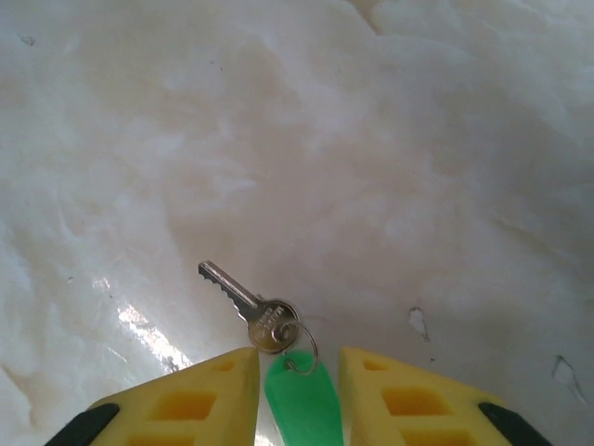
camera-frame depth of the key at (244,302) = 12.7 centimeters
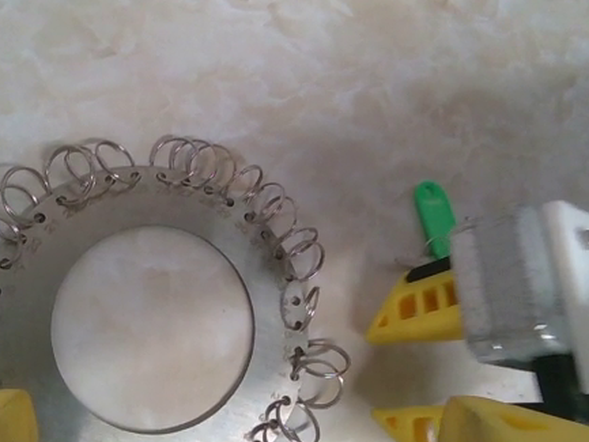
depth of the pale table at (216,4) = 28.1 centimeters
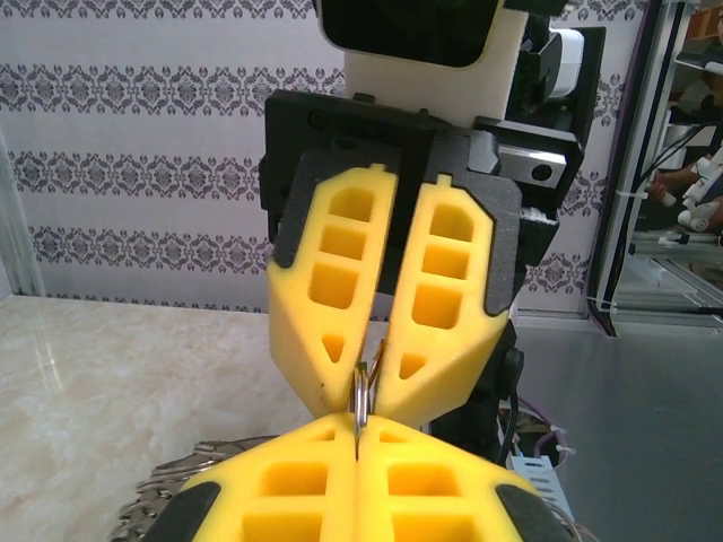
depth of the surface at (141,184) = 74.7 centimeters
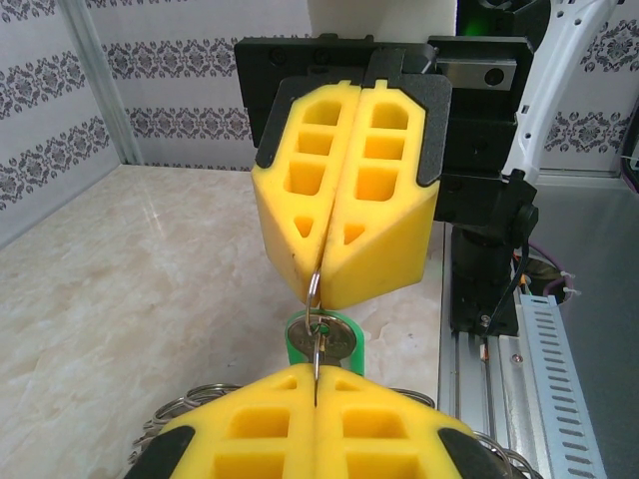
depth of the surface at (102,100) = 85.7 centimeters
